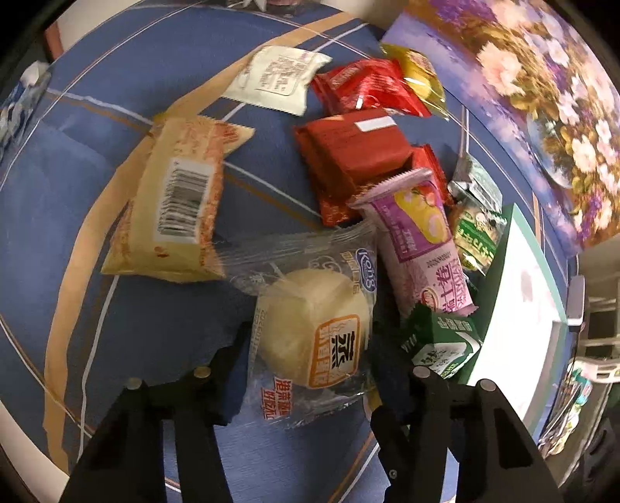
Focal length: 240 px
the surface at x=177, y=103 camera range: 5.1 in
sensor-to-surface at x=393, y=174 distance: 5.3 in
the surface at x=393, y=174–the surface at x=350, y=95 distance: 2.7 in
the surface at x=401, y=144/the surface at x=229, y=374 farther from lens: The surface at x=401, y=144
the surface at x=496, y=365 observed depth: 6.8 in
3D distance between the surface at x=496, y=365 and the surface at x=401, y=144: 9.1 in
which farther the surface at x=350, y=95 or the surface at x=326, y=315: The surface at x=350, y=95
